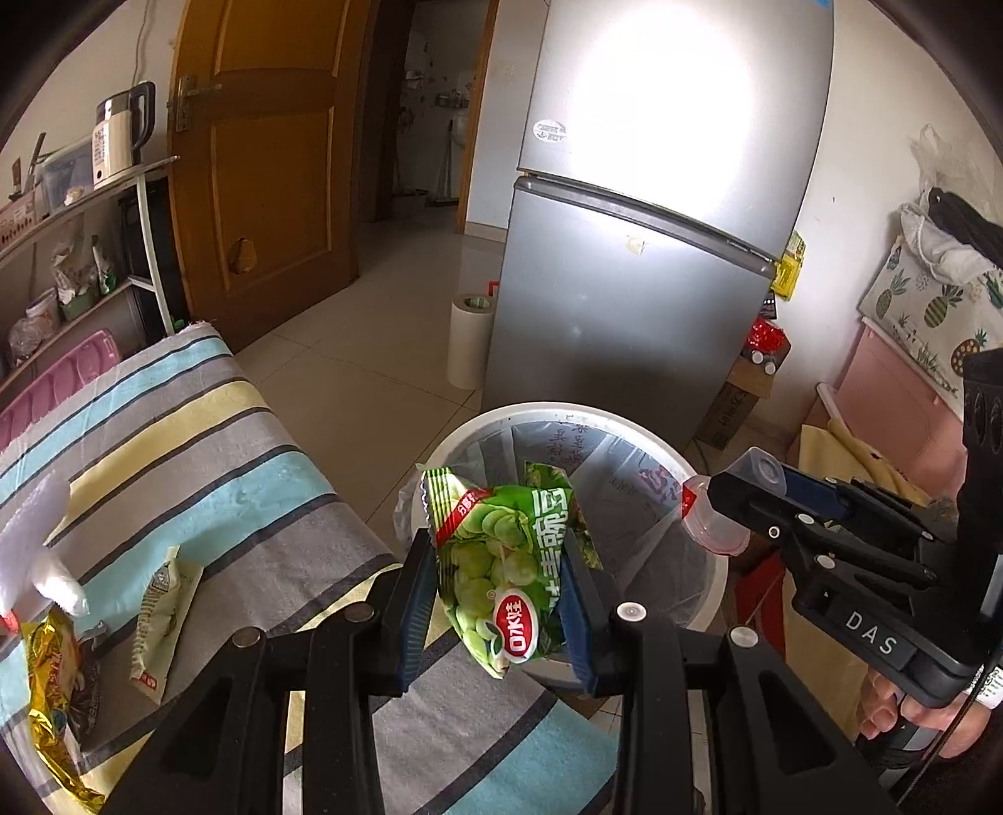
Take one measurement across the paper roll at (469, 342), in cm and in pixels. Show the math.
True size: about 26.8 cm
Endpoints: (464, 388), (475, 294)
Apparent size = sqrt((475 - 464)^2 + (388 - 294)^2) = 95 px
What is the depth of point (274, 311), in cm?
118.1
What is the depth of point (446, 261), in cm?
188.3
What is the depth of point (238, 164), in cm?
73.2
